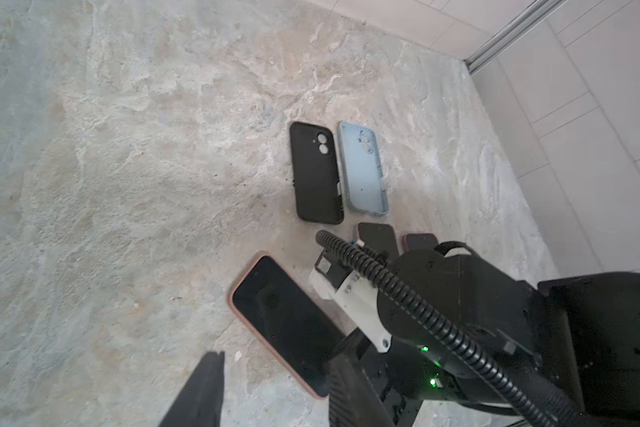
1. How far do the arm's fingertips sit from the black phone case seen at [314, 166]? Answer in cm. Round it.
41 centimetres
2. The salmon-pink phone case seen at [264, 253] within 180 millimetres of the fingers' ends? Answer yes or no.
no
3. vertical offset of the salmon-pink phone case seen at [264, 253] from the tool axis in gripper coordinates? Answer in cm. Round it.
17 centimetres down
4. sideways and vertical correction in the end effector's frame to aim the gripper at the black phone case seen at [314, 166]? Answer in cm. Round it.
6 centimetres right and 12 centimetres down
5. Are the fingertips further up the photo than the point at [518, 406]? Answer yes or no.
yes
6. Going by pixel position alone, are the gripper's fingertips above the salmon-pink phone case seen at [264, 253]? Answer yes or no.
no
